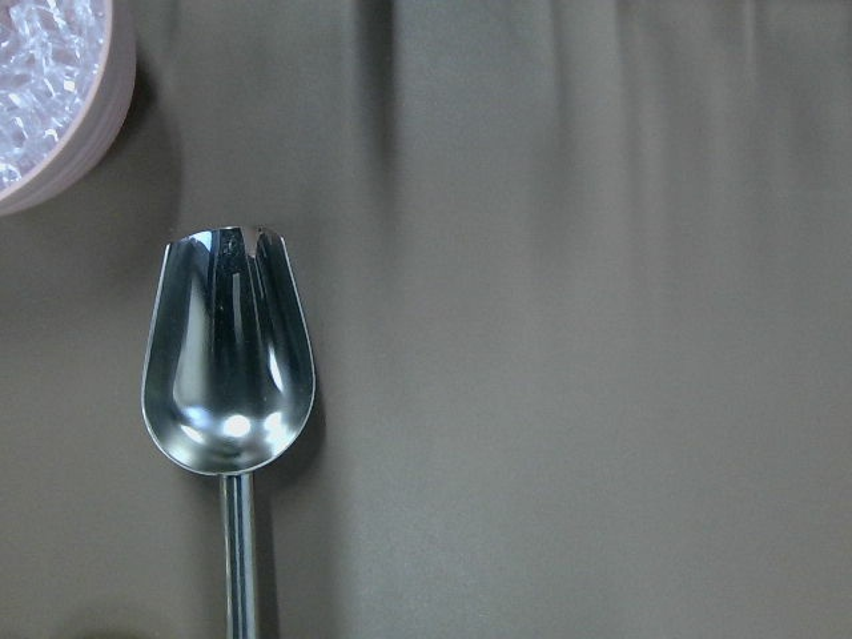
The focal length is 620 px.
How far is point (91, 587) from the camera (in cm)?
38.7
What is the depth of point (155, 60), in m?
0.387
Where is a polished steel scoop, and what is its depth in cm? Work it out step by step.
Pixel: (229, 385)
Endpoints: (145, 419), (293, 440)
Size in the image = sqrt((293 - 145)^2 + (440 - 419)^2) = 149 px
True size: about 8.4 cm
Distance from the camera = focal length * true size / size in the image = 620 * 8.4 / 149 = 35.0 cm
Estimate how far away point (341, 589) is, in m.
0.390
